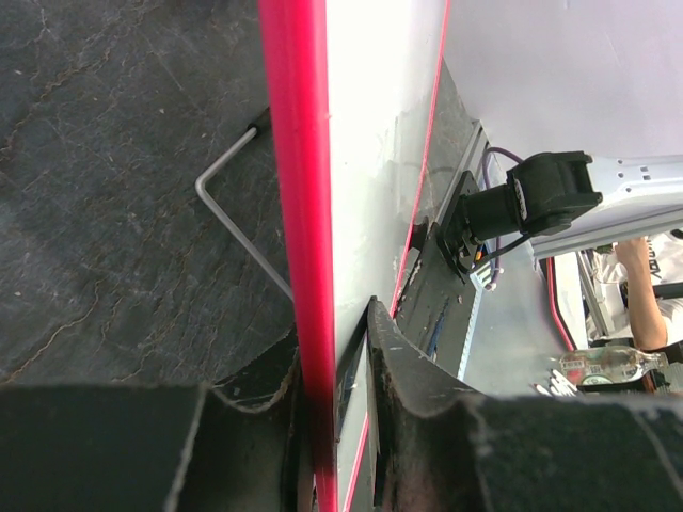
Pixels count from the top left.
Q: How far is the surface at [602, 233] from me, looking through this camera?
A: Approx. 78.1 centimeters.
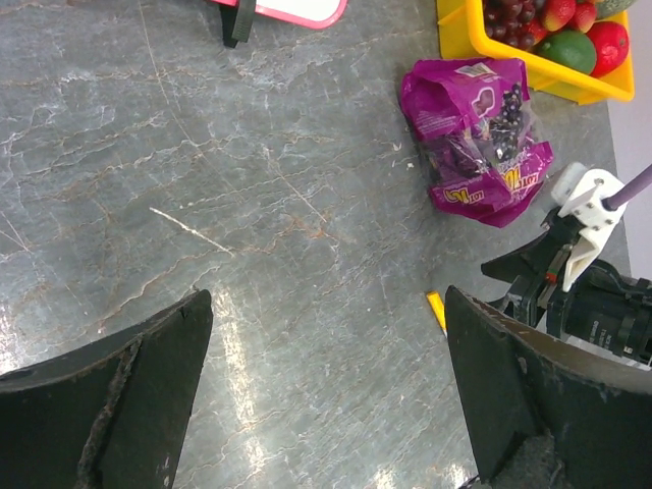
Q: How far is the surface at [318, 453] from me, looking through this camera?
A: Approx. 33.7 centimeters.
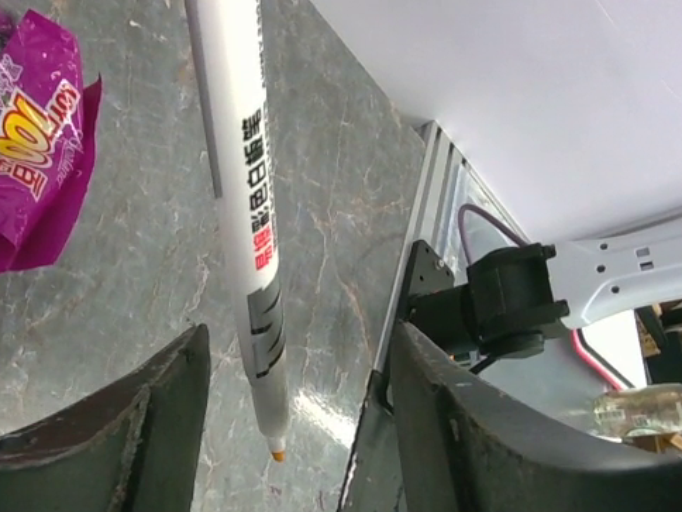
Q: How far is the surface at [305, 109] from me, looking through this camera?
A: Approx. 53.3 centimeters.
